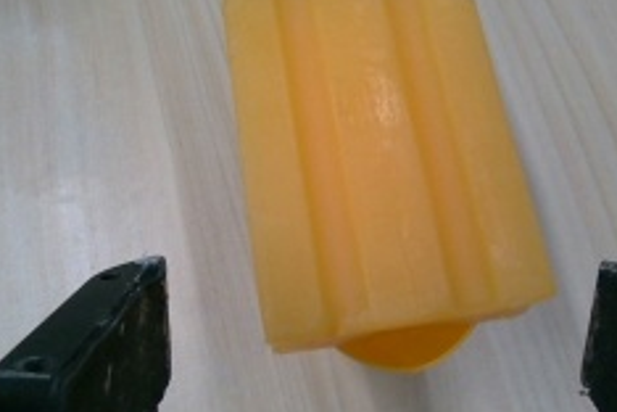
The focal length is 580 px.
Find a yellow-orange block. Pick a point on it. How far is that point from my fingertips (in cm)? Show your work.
Where the fingertips would meet: pixel (366, 281), depth ~ 11.2 cm
Yellow-orange block: pixel (402, 254), depth ~ 13.9 cm
Ahead = object depth - fingertip depth = 13.9 - 11.2 = 2.7 cm
Right of the fingertips ~ 1.1 cm
Down from the fingertips ~ -0.5 cm
Distance = sqrt(ahead**2 + right**2 + down**2) = sqrt(2.7**2 + 1.1**2 + (-0.5)**2) = 3.0 cm
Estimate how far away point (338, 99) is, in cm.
15.1
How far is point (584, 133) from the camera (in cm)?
24.4
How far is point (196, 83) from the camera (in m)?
0.254
